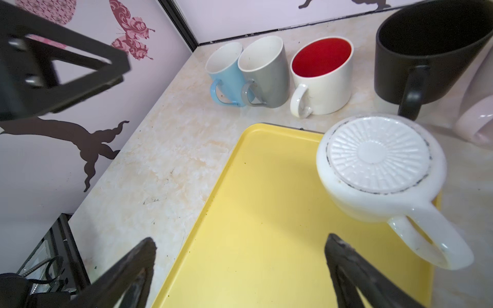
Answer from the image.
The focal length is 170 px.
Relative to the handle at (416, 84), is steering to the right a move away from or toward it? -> toward
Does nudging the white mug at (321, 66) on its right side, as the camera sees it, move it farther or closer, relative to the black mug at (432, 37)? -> farther
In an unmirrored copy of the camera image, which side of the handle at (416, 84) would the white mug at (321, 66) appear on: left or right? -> left
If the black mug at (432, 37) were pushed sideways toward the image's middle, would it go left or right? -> left
